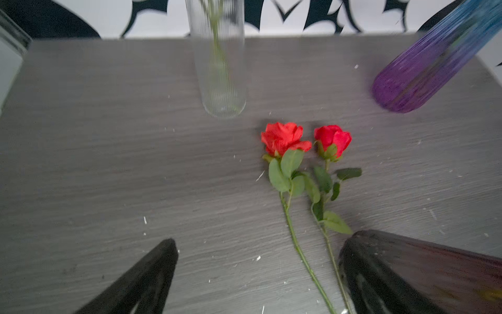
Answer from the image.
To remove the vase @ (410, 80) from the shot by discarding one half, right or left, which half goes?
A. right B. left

A.

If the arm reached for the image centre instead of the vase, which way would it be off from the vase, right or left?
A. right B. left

B.

